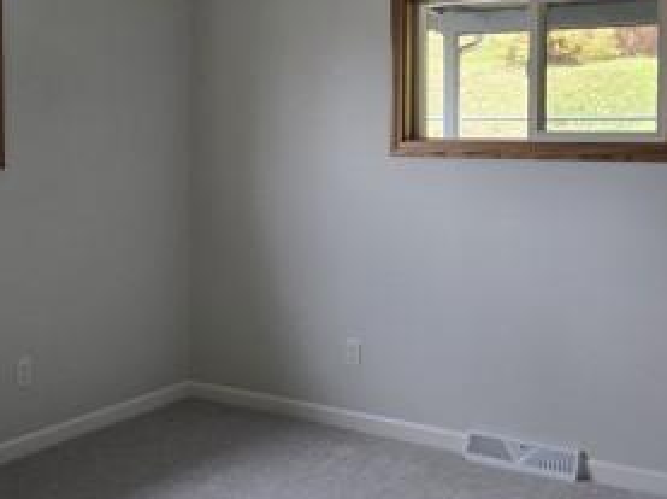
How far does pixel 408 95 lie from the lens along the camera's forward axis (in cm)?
418

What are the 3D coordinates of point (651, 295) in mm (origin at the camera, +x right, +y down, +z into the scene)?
(1175, 159, 3686)

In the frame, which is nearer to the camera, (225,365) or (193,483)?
(193,483)

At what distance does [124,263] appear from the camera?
4.46 metres

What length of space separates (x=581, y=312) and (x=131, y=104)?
2.21m

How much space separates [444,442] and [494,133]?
132cm

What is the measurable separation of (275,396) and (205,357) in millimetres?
449

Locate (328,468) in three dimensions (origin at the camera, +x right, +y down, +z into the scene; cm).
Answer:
(-3, 87, 392)

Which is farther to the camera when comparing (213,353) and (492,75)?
(213,353)

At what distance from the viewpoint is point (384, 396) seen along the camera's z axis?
4345mm

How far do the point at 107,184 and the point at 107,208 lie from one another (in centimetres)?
11

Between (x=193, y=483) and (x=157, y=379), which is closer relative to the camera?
(x=193, y=483)

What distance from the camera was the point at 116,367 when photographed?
447 cm

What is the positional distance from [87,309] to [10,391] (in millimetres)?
528

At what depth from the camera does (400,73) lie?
413cm

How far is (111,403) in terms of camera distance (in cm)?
445

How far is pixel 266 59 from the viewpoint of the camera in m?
4.48

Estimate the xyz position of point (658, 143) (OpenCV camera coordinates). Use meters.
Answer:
(1.21, -0.41, 3.65)

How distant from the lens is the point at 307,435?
434cm

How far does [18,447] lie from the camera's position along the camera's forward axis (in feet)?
12.9

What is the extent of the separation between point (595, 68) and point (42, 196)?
7.68ft
